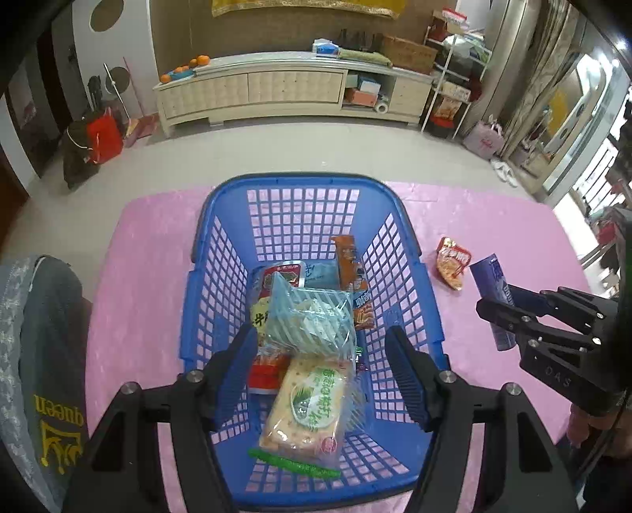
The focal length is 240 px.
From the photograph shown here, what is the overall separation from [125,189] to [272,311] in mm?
1269

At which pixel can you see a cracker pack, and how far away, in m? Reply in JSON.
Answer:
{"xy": [308, 410], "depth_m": 0.160}

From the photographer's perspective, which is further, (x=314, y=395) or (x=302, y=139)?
(x=302, y=139)

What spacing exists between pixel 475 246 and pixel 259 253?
0.352 metres

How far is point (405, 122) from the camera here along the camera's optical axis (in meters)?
1.417

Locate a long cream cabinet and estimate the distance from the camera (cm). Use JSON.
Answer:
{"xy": [292, 91], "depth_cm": 110.1}

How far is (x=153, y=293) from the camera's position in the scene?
263mm

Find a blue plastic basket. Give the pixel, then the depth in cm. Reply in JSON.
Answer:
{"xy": [411, 253], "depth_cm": 18.4}

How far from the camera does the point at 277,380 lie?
0.199 m

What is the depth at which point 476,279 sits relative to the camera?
164mm

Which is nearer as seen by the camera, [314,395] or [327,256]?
[314,395]

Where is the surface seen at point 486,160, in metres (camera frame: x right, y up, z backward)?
(1.252, 0.787, -1.383)

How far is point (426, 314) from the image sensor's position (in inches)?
6.25

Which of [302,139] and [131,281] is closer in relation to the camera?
[131,281]

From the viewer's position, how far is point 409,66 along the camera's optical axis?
103.1 centimetres

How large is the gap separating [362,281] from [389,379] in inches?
3.91

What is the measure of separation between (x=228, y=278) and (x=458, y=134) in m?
1.894

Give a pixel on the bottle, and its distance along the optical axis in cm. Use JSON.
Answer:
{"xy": [492, 284], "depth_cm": 15.3}

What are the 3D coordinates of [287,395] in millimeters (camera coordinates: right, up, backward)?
(-26, -104, -170)

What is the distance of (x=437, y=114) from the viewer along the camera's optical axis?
1.260 meters

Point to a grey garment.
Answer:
[44,355]

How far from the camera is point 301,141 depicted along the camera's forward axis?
3.785 ft

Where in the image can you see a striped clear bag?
(312, 320)
